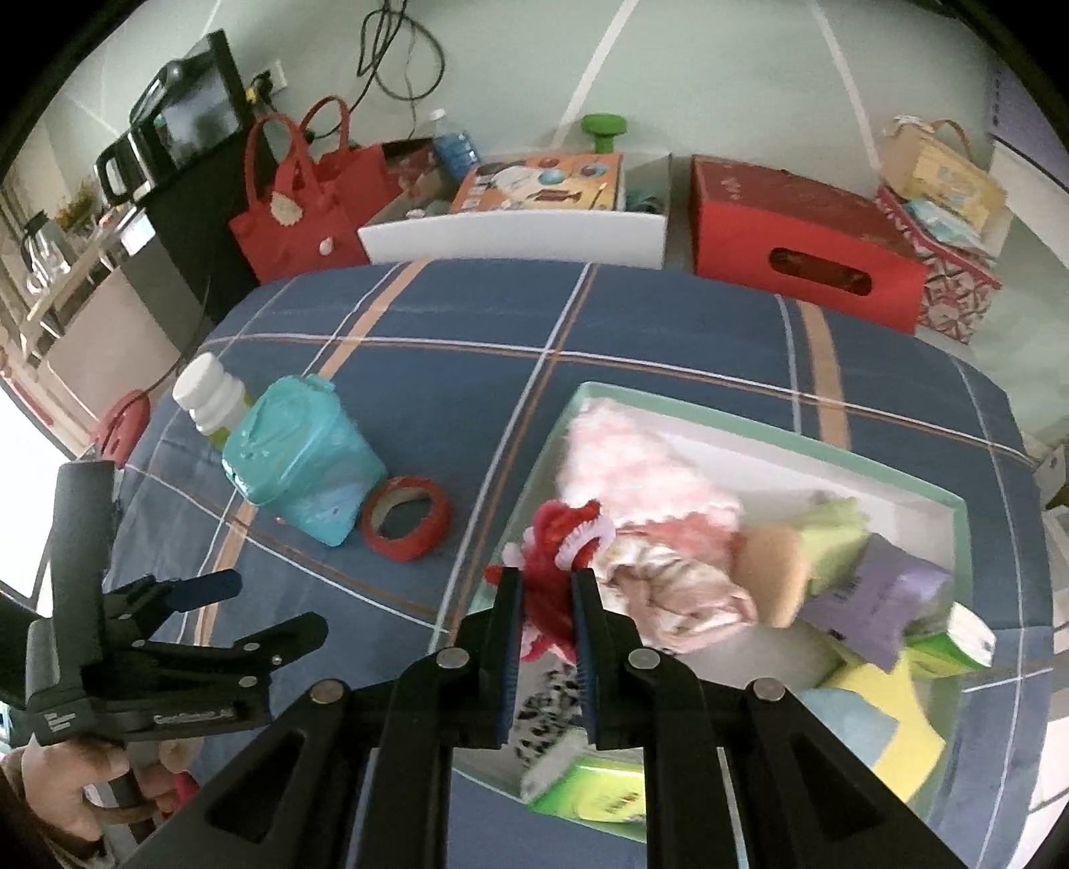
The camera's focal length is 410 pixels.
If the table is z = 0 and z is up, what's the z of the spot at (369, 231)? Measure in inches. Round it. 1 inch
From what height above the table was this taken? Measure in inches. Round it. 9 inches
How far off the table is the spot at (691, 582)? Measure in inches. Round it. 2 inches
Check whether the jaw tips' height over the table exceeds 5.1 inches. no
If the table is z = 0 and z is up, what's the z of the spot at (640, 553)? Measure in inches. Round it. 2 inches
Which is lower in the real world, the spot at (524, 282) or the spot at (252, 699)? the spot at (524, 282)
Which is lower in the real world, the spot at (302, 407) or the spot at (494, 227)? the spot at (494, 227)
